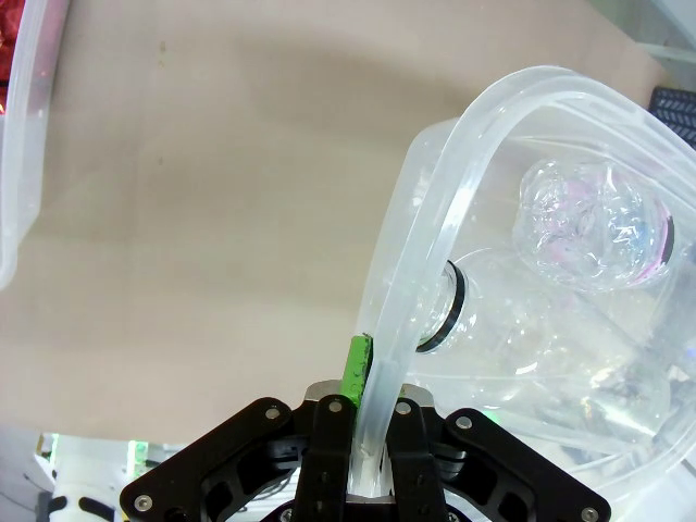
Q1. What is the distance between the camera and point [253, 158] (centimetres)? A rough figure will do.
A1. That's 31 centimetres.

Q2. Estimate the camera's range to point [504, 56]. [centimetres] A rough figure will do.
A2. About 32 centimetres from the camera.

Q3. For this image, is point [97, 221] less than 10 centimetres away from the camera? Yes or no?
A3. No.

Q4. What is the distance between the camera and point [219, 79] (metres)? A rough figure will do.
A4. Close to 0.27 metres.

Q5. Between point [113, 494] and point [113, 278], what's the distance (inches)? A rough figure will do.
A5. Close to 14 inches.

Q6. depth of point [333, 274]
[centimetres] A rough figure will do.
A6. 38 centimetres, roughly.

